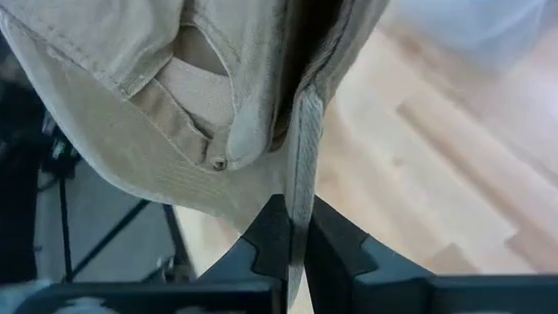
Could you estimate how far the surface at (425,238) is from the camera? about 30.2 centimeters
Find the distance between the surface at (545,181) and the camera. about 26.8 centimeters
What's the distance from my viewpoint to the surface at (434,2)? about 36.8 centimeters
